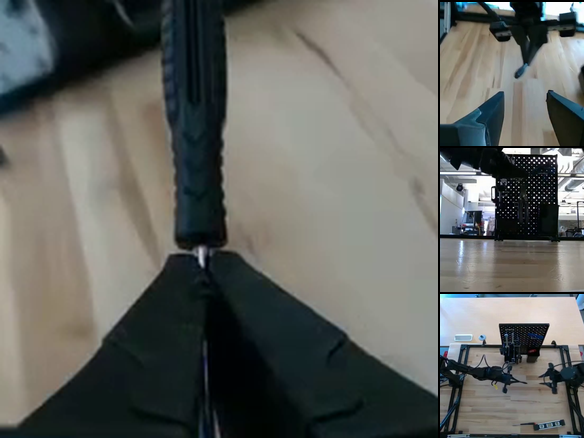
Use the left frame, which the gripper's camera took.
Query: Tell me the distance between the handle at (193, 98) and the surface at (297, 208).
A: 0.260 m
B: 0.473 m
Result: A
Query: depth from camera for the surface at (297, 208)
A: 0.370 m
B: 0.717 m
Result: A
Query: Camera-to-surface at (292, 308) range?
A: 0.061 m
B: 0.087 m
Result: B
